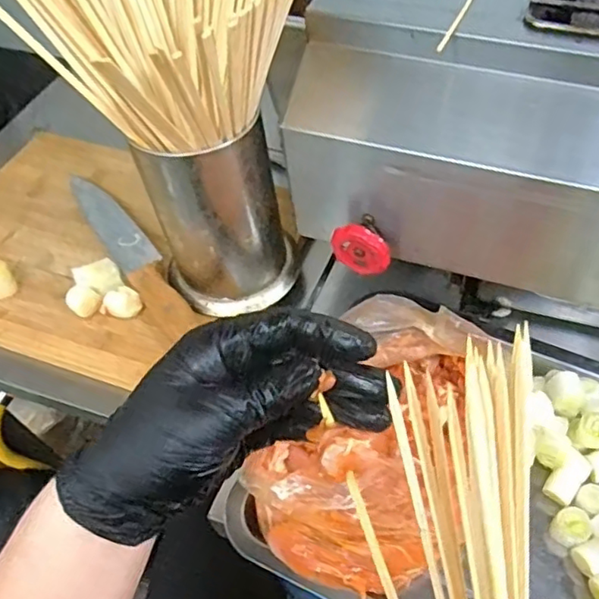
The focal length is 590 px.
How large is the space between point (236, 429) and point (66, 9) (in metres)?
0.297

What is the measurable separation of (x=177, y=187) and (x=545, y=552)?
14.92 inches

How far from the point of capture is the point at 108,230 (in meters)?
0.606

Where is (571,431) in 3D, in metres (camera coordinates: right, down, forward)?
(0.206, 0.100, 0.422)

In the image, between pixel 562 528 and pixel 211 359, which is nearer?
pixel 211 359

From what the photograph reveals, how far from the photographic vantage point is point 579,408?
1.410 feet

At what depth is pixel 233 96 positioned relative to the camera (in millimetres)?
387

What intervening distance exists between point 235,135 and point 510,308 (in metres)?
0.278

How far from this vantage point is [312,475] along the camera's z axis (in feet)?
1.323

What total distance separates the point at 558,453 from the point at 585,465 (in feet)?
0.070

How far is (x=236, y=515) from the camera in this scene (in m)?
0.417

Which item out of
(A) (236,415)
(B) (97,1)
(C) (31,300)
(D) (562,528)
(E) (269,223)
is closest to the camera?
(A) (236,415)

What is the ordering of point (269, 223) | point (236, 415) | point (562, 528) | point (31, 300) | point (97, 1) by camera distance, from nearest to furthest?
point (236, 415) → point (562, 528) → point (97, 1) → point (269, 223) → point (31, 300)

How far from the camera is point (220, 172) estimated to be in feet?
1.464

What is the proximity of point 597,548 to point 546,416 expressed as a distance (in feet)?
0.323

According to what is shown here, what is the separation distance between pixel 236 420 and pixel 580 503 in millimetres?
276

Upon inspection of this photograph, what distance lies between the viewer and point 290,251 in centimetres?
54.9

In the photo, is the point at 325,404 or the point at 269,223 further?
the point at 269,223

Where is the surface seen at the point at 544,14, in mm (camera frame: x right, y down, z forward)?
(160, -184, 395)

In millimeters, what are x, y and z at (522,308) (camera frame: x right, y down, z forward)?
(202, 9, 517)

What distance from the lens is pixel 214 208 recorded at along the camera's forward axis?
18.48 inches

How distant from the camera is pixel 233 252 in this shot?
0.503 m

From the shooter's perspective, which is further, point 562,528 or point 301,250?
point 301,250
